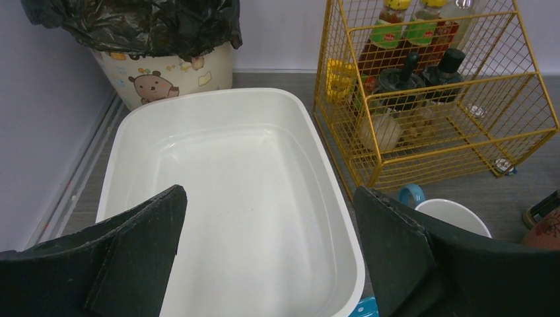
If the wrist turned the camera away from the small bottle @ (419, 32), would it be turning right or left? Answer: Left
To get the small bottle @ (419, 32) farther from the gripper, should someone slide it left or right in the camera image? Answer: Right
